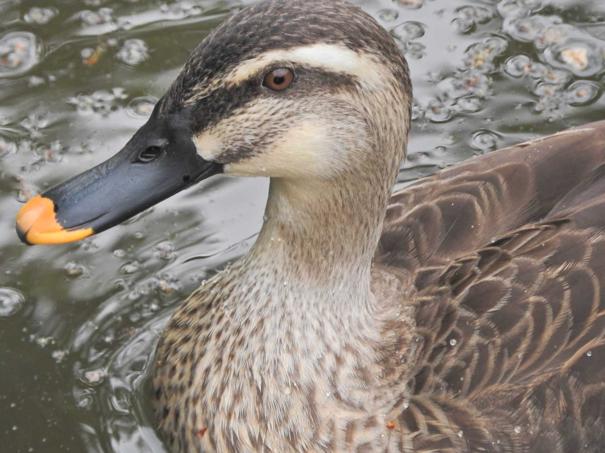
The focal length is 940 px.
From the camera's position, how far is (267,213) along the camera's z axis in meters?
3.17

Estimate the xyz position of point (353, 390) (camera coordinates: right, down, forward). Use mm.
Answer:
(176, 564, 3231)

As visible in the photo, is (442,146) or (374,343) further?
(442,146)

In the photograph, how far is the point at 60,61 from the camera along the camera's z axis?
5.17 metres

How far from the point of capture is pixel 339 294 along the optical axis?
3.24 meters

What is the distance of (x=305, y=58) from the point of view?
2.66 m

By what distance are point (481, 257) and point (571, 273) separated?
0.32 metres

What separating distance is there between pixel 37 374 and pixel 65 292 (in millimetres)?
432

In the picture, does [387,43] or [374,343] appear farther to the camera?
[374,343]

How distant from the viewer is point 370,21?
2.74 meters

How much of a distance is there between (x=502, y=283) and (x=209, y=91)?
4.02 feet

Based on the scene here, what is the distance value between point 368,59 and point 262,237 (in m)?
0.82

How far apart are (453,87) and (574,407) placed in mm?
2405

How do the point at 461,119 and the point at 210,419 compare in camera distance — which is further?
the point at 461,119

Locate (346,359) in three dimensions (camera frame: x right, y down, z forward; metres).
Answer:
(0.15, 0.46, 3.26)

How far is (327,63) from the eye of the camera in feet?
8.74

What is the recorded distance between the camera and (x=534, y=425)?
310 cm

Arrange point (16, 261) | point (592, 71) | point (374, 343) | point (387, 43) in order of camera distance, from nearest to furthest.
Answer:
point (387, 43), point (374, 343), point (16, 261), point (592, 71)

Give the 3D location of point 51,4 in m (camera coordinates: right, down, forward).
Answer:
(-1.44, -1.28, 5.42)

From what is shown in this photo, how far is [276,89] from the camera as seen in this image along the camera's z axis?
273 centimetres

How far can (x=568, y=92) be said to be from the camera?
16.6 feet

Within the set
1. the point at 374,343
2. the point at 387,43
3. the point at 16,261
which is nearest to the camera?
the point at 387,43

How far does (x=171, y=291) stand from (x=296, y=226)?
137 centimetres
